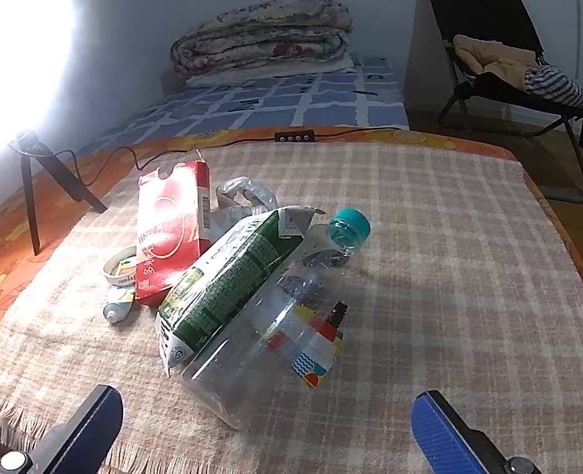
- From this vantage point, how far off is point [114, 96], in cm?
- That's 115.8 cm.
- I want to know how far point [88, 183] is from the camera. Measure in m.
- Estimated at 0.629 m.
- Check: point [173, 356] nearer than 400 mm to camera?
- yes
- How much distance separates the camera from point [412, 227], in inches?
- Its depth is about 14.5 in.
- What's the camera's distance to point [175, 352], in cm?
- It's 19.1 cm away.
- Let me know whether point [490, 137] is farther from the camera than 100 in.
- no
